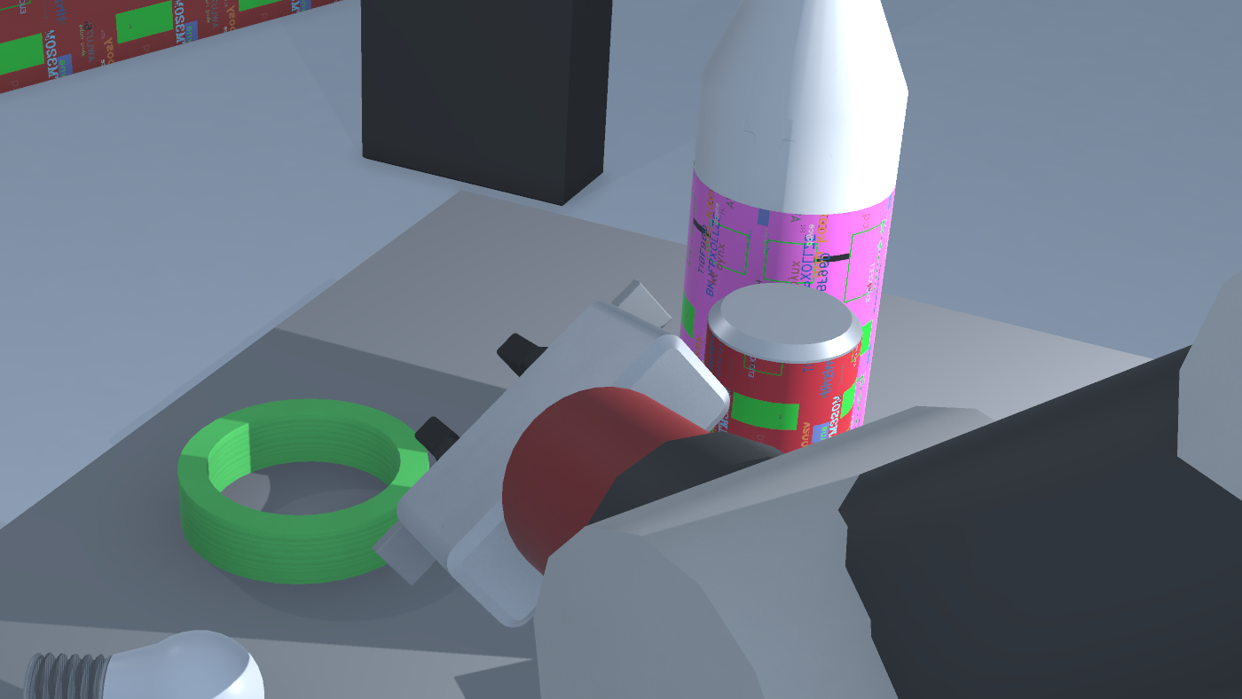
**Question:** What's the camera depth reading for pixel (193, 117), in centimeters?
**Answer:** approx. 312.2 centimetres

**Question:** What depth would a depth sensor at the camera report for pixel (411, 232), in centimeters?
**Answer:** approx. 99.9 centimetres

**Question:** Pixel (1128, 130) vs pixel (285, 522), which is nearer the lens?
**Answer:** pixel (285, 522)

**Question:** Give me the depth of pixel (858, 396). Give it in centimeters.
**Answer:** approx. 74.0 centimetres

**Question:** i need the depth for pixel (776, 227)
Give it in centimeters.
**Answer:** approx. 68.7 centimetres

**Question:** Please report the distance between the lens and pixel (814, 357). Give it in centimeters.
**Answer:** approx. 63.1 centimetres

